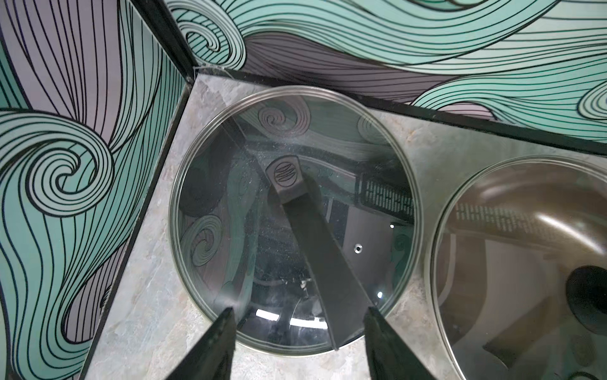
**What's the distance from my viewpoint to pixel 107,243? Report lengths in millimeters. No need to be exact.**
348

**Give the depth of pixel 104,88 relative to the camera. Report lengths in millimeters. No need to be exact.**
301

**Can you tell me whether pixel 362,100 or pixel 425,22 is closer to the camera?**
pixel 425,22

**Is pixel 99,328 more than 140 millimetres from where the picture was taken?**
yes

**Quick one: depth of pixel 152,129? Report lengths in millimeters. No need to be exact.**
396

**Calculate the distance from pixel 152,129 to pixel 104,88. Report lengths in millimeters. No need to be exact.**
99

